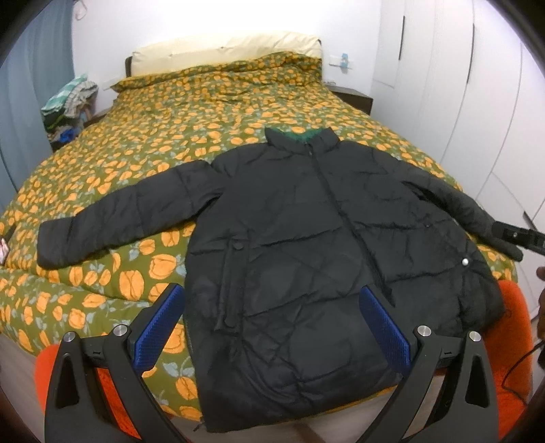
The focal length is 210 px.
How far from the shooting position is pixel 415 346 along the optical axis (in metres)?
0.055

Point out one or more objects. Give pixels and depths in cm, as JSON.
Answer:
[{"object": "black quilted puffer jacket", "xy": [307, 245], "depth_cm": 29.6}, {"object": "orange-flowered green duvet", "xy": [211, 136], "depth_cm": 62.2}]

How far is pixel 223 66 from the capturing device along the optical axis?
1.201m

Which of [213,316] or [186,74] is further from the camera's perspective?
[186,74]

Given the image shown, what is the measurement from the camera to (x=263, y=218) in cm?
34.9

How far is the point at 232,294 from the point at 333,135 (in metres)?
0.521

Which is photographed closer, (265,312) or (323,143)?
(265,312)

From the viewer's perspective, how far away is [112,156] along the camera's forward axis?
0.569 metres

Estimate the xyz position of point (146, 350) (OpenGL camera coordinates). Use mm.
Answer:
(-48, -48, -61)

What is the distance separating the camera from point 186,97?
1059mm

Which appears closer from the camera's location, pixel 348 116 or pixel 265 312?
pixel 265 312

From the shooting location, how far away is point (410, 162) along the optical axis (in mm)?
547

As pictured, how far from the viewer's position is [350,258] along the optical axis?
0.272 meters

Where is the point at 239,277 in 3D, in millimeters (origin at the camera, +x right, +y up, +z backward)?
(-41, -67, -267)

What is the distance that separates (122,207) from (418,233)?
0.576 m

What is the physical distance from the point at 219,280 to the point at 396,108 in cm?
200.5

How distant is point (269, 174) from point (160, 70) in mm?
1614

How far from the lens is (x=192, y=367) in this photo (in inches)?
7.58
